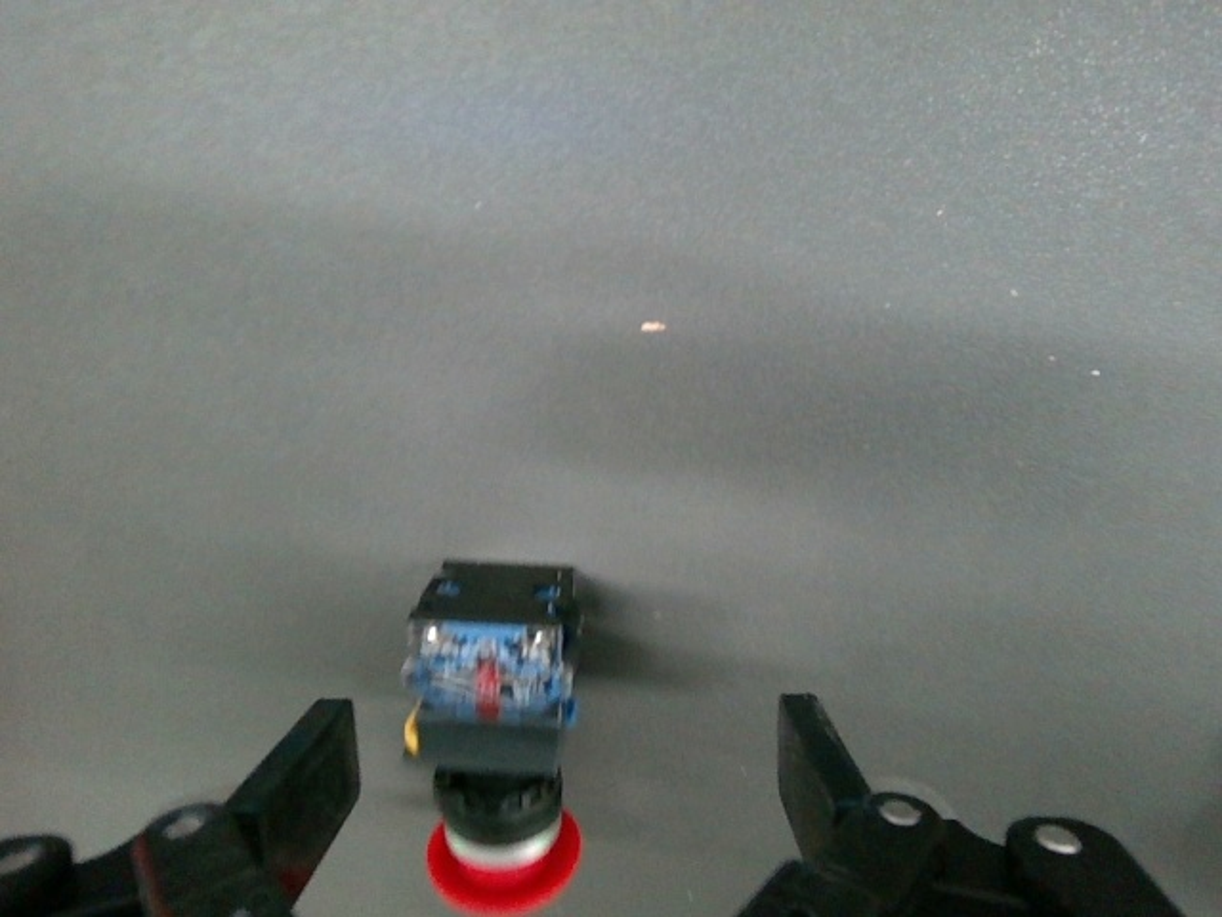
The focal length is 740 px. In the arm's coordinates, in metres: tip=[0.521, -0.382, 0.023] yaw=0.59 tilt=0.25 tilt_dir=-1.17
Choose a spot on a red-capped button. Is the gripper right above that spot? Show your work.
Red-capped button: pixel (493, 700)
Where the gripper would land: (570, 746)
Offset right in the picture ≈ -0.016 m
Offset up in the picture ≈ 0.012 m
Picture right, in the arm's axes = (cos(yaw), sin(yaw)) = (cos(0.59), sin(0.59)) = (0.831, 0.556)
Picture up, in the arm's axes = (-sin(yaw), cos(yaw)) = (-0.556, 0.831)
Move = offset right * picture right + offset up * picture up = -0.016 * (0.831, 0.556) + 0.012 * (-0.556, 0.831) = (-0.020, 0.001) m
Target = tip + move = (0.521, -0.382) + (-0.020, 0.001) = (0.501, -0.381) m
Length of the move = sqrt((-0.020)^2 + 0.001^2) = 0.02002 m
Lined up (within 0.02 m)? 0.02002 >= 0.02, so no
